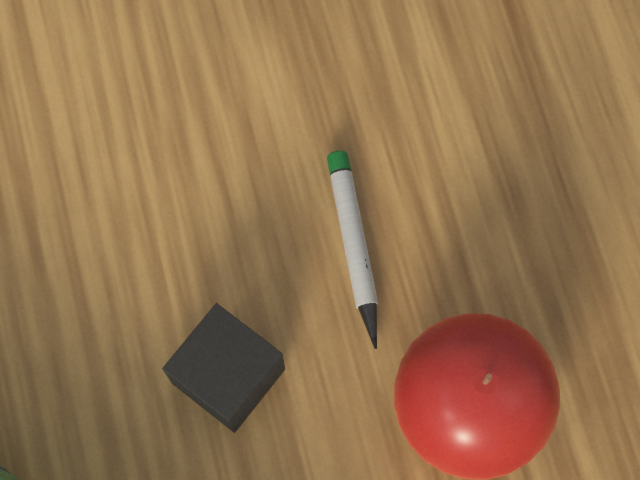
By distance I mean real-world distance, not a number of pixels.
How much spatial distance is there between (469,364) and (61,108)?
23.9cm

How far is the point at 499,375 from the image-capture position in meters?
0.485

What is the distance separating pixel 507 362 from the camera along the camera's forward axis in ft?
1.600

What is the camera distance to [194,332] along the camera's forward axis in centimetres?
51.9

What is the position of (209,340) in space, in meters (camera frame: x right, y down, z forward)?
(-0.047, 0.043, 0.518)

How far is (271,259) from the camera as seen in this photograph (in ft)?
1.857

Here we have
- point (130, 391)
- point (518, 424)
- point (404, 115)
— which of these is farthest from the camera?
point (404, 115)

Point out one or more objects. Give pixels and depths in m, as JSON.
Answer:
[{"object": "pen", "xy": [354, 240], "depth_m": 0.558}]

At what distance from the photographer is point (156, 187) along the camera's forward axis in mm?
577

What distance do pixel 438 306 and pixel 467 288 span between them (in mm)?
16

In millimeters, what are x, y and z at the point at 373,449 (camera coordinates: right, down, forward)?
(24, 92, 540)

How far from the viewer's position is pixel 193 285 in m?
0.562

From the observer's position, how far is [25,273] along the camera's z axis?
1.852 feet

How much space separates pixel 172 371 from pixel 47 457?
76 mm

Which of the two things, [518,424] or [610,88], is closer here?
[518,424]

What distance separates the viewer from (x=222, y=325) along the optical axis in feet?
1.705

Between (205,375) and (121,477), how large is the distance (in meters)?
0.066

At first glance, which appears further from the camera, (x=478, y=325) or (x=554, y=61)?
(x=554, y=61)
